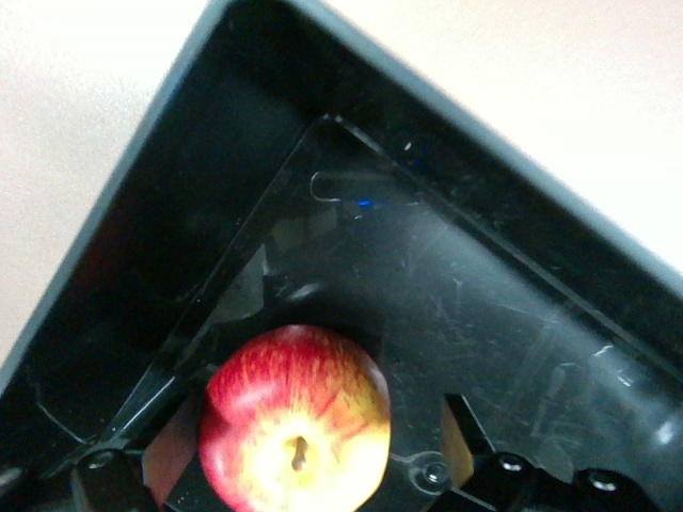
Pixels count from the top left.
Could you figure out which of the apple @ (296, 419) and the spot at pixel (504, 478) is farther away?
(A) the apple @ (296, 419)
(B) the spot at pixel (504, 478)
A

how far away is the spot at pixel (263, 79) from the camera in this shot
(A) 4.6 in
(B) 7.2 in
A

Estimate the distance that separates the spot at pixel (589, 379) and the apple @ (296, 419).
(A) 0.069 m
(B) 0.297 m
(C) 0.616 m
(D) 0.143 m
D

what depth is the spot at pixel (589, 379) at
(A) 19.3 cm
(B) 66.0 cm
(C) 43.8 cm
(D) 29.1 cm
A

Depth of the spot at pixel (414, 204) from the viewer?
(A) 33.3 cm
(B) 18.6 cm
B

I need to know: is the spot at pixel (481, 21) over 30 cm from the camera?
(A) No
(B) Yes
A

